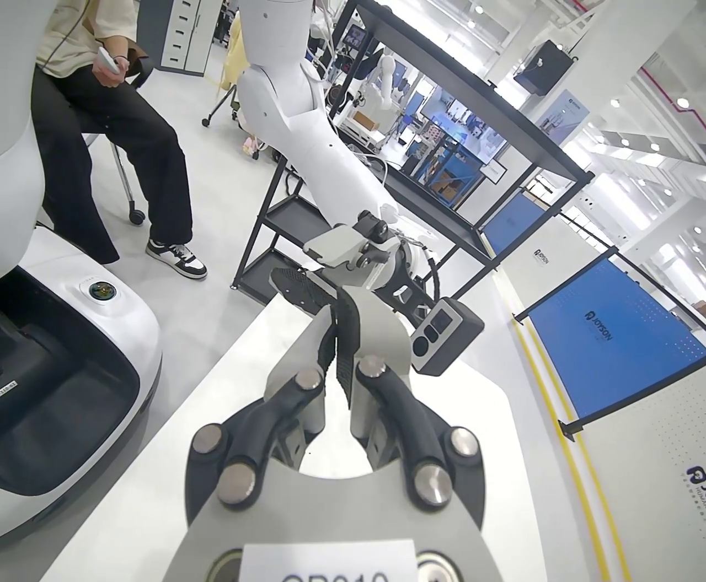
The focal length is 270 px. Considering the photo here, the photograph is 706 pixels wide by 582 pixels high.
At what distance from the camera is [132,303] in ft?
1.777

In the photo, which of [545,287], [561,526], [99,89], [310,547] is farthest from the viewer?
[545,287]

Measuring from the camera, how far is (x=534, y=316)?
2.516 meters

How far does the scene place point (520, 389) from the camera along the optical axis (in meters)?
1.891

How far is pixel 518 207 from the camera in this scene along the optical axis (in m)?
3.219

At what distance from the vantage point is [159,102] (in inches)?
67.18

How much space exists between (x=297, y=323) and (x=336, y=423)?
160mm

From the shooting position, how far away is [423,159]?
9.196 feet

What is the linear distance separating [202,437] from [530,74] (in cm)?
424.4

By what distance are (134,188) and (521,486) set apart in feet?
5.289

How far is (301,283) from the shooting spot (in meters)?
0.225

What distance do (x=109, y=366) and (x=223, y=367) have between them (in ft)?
1.107

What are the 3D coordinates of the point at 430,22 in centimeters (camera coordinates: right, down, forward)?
(128.3, -414.8, 349.8)

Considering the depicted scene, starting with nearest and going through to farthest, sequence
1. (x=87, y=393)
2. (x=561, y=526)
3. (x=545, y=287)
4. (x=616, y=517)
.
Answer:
(x=87, y=393) < (x=561, y=526) < (x=616, y=517) < (x=545, y=287)

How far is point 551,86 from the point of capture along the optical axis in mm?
2615

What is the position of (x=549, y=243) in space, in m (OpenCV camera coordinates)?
(2.234, -0.612, 2.749)

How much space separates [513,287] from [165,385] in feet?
10.942

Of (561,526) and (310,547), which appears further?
(561,526)

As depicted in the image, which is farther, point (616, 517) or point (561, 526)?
point (616, 517)

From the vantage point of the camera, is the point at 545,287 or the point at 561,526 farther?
the point at 545,287

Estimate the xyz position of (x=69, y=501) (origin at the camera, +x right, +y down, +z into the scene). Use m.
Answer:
(-0.500, 0.362, 0.441)

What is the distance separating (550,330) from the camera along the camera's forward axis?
7.538ft

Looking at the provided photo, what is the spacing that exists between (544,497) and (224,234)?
2.121m
